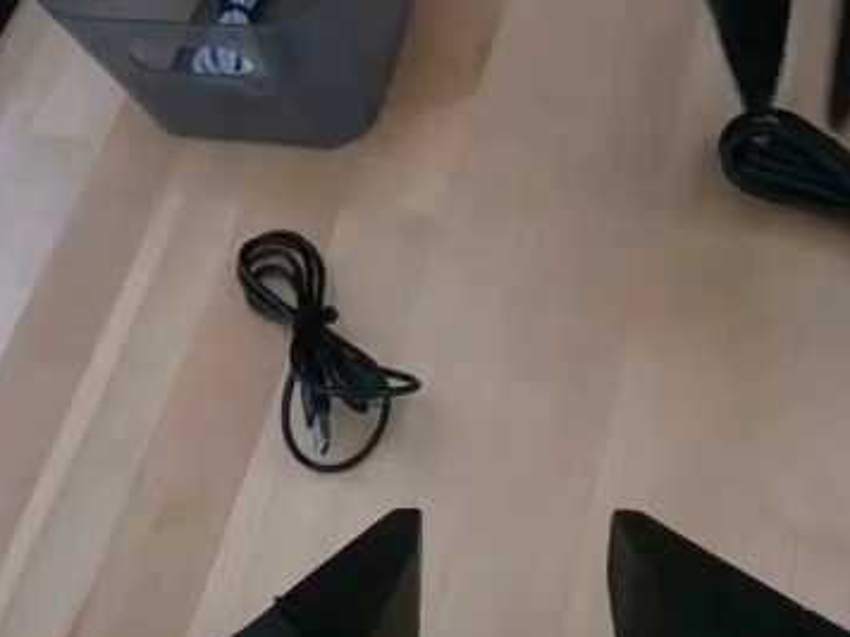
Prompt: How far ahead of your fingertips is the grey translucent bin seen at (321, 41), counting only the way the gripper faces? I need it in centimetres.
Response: 26.5 cm.

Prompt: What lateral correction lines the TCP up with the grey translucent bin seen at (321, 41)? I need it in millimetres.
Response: Left by 62 mm.

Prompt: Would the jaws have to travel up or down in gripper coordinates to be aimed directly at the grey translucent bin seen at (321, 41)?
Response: Up.

